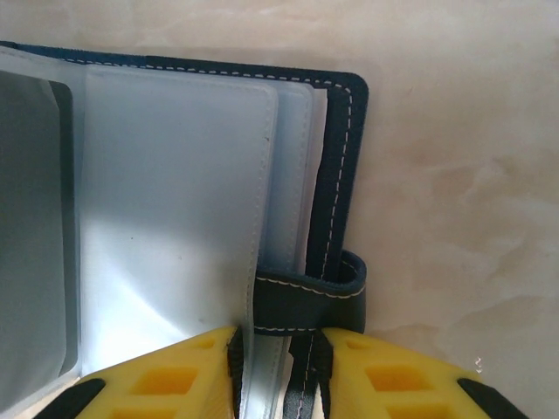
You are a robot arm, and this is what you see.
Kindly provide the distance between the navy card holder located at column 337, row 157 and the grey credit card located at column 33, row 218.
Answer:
Straight-line distance, the navy card holder located at column 337, row 157 to the grey credit card located at column 33, row 218: 8.1 cm.
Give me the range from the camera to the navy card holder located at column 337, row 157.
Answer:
The distance from the camera to the navy card holder located at column 337, row 157 is 8.2 cm.
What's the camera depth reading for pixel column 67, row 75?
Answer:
In camera coordinates, pixel column 67, row 75 has a depth of 9.1 cm.
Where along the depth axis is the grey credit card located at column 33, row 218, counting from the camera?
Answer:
In camera coordinates, the grey credit card located at column 33, row 218 has a depth of 9.0 cm.
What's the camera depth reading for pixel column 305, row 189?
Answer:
From where the picture was taken, pixel column 305, row 189 is about 8.4 cm away.
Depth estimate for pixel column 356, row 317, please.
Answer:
From the viewpoint of this photo, pixel column 356, row 317 is 8.5 cm away.
